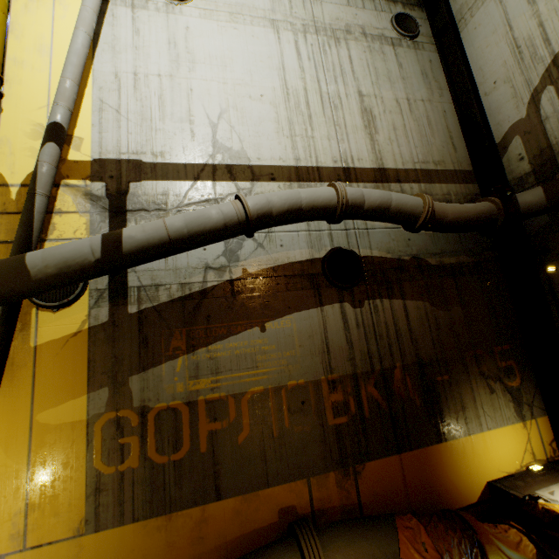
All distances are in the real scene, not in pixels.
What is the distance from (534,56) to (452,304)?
511cm

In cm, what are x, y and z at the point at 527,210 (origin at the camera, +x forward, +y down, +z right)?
(485, -121, 431)

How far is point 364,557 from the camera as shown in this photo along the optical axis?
320cm

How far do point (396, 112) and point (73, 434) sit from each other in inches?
340

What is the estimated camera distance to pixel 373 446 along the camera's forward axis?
183 inches

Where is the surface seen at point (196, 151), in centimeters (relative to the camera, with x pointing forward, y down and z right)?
(519, -237, -155)

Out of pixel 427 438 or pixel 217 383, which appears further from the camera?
pixel 427 438

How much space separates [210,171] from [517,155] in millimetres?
6366

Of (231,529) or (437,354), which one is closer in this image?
(231,529)

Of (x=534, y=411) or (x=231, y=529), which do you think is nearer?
(x=231, y=529)

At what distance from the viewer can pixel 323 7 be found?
683cm

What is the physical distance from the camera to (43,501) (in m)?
3.58

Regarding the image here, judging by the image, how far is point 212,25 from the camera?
19.5 feet

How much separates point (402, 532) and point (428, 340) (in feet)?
9.94

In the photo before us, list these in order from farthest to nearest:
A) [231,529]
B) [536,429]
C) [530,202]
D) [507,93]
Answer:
[507,93], [536,429], [530,202], [231,529]

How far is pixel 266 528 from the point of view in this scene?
4.05 meters

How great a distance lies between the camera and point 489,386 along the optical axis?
540cm

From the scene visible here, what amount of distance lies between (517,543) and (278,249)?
215 inches

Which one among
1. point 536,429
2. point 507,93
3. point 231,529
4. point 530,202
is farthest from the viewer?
point 507,93

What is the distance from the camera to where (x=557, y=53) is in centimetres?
513

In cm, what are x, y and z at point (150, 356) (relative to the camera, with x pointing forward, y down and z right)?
(423, 117, -195)

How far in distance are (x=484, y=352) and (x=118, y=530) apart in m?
6.73

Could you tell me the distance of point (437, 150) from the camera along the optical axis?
6551 mm
